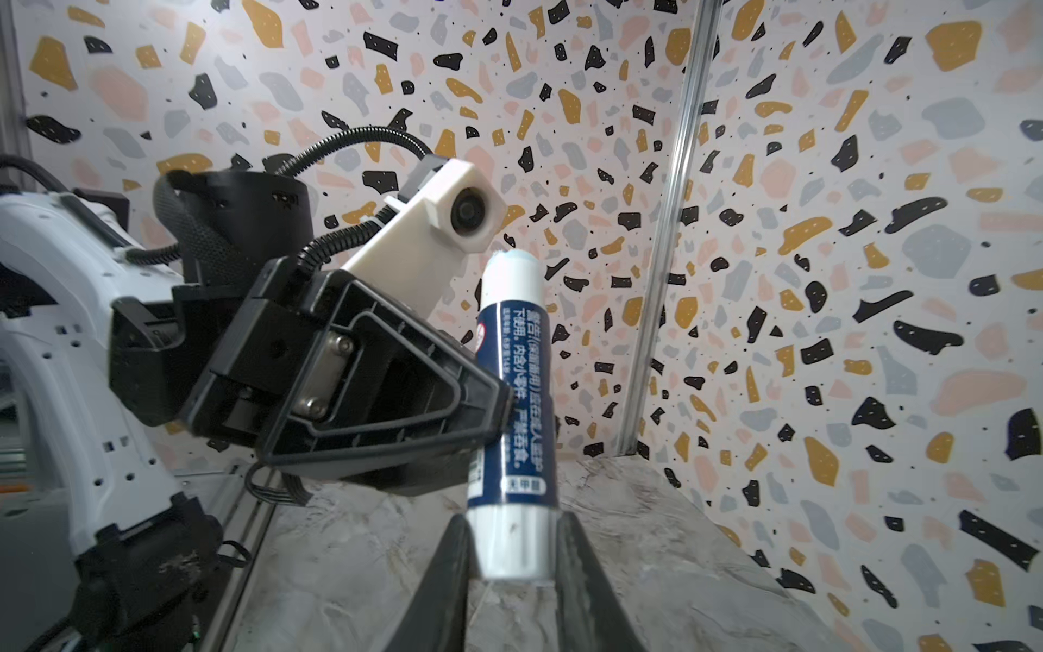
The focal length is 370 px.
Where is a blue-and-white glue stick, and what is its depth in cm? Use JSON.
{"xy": [512, 483], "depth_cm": 9.1}
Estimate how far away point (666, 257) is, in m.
0.806
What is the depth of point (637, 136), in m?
0.761
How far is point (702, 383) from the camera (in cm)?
71.9
